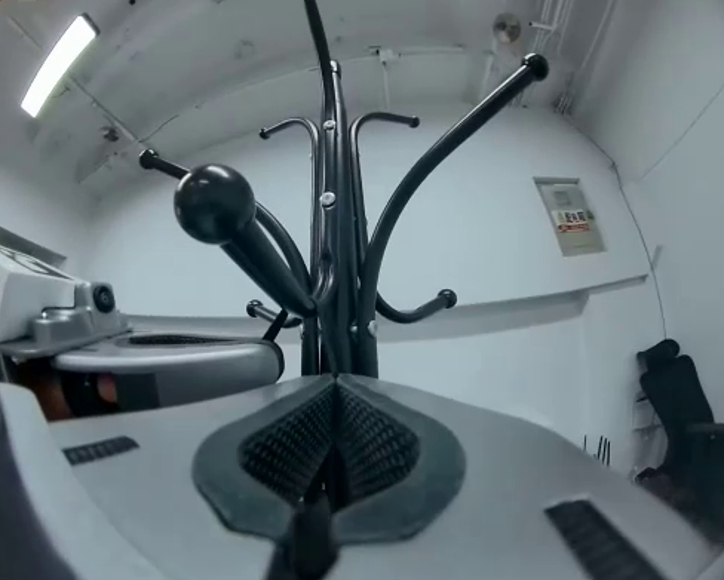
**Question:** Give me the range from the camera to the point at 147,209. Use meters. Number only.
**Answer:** 1.492

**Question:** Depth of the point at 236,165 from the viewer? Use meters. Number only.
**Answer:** 1.445

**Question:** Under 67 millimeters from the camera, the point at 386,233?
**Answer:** no

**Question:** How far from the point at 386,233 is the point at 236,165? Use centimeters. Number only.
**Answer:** 187.8

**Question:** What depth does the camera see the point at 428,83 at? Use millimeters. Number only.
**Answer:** 1306

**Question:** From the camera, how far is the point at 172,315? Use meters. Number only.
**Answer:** 1.233

